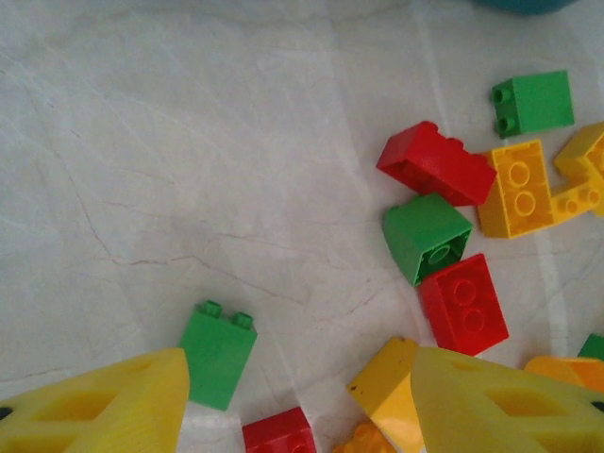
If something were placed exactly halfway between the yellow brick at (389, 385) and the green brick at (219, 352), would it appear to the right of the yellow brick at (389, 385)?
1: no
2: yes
1

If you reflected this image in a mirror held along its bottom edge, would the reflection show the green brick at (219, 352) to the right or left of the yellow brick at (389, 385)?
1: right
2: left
2

